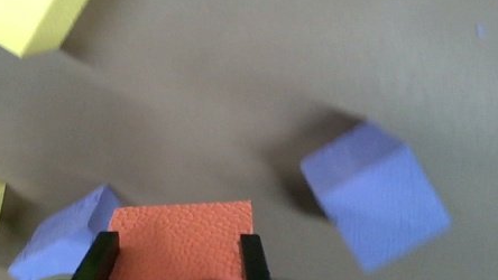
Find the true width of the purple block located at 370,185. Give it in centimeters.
About 5.9 cm across.
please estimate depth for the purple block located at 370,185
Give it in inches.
Approximately 9.9 in.
